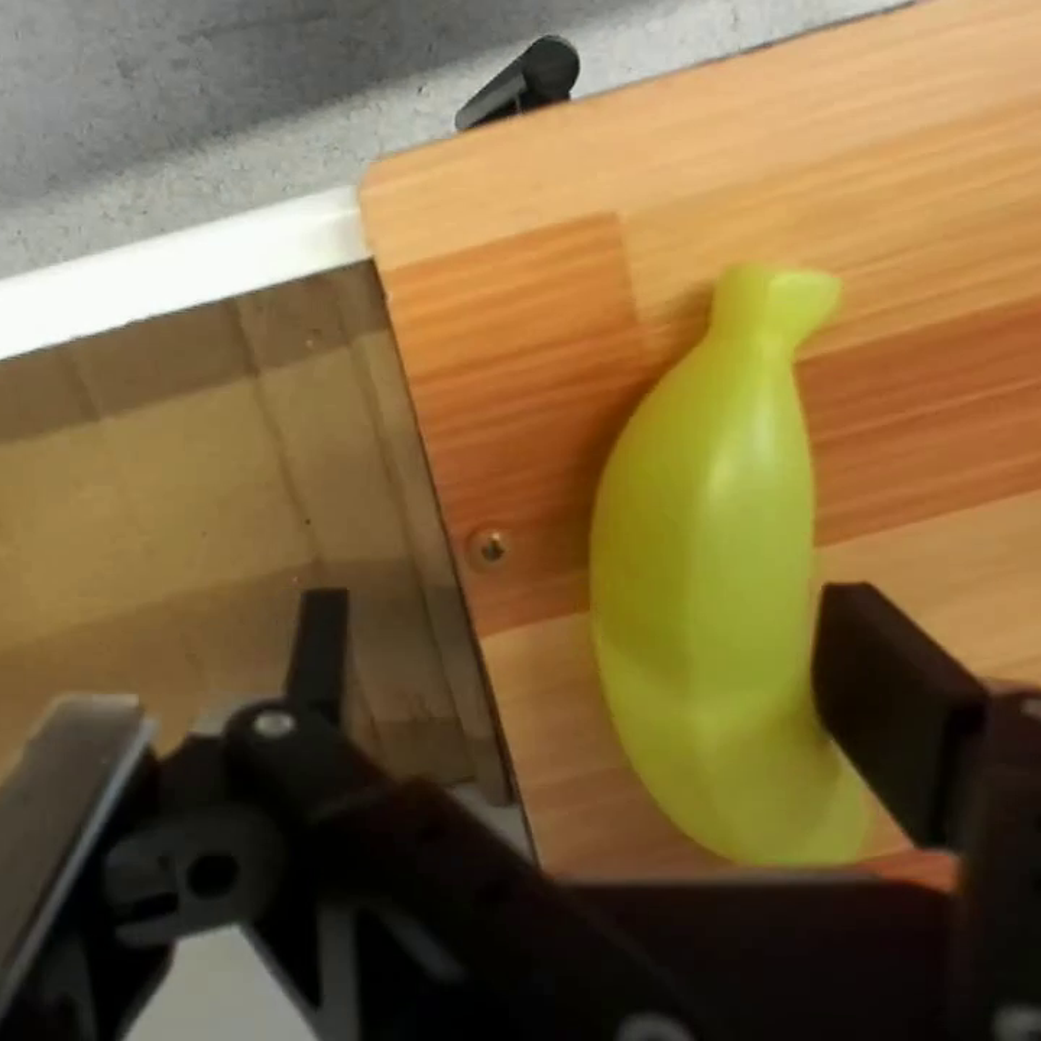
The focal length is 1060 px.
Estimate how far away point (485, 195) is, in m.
0.154
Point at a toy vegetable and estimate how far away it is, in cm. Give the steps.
Position in the image: (701, 529)
Opposite edges: (592, 575), (811, 562)
Span in pixels = √((811 − 592)² + (575 − 562)²) = 219 px
Physical span ≈ 3.0 cm
Distance = focal length × physical span ÷ span in pixels = 1060 × 3.0 ÷ 219 = 14.5 cm
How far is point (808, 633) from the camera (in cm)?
15.2
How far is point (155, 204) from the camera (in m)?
0.736
